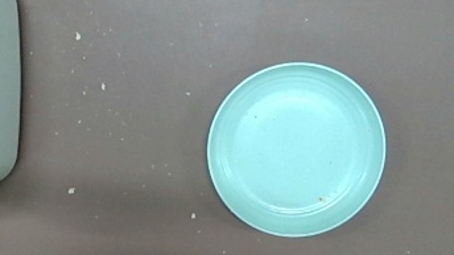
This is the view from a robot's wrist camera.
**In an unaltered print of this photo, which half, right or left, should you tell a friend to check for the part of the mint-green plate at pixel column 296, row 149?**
right

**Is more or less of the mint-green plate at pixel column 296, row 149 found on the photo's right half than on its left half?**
more

